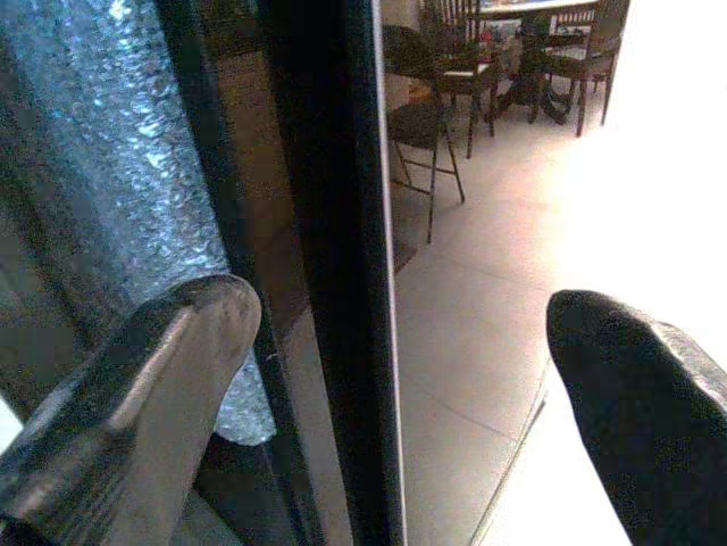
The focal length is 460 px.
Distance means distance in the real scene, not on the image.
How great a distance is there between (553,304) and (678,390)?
0.042 meters

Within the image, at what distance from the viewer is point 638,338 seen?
7.3 centimetres

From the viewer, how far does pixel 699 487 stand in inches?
2.51

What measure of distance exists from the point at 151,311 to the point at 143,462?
0.080 ft

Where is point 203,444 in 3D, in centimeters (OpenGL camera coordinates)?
(-2.8, -3.1, -8.1)

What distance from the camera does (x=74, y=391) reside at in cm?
6.0

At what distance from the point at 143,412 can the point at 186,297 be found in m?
0.023

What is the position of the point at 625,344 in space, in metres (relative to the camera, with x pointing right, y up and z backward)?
(0.043, -0.012, -0.075)

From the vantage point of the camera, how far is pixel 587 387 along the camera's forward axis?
8.5 cm

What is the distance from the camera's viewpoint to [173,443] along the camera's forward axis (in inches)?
2.62

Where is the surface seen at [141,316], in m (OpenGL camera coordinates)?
(-0.036, -0.008, -0.074)

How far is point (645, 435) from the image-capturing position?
70 millimetres

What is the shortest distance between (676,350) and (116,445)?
0.253 feet

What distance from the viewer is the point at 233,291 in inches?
3.57

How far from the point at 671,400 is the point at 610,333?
0.018 metres

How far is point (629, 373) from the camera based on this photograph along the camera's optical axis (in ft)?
0.239

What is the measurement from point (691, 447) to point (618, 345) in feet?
0.061

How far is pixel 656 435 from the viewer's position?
68 mm
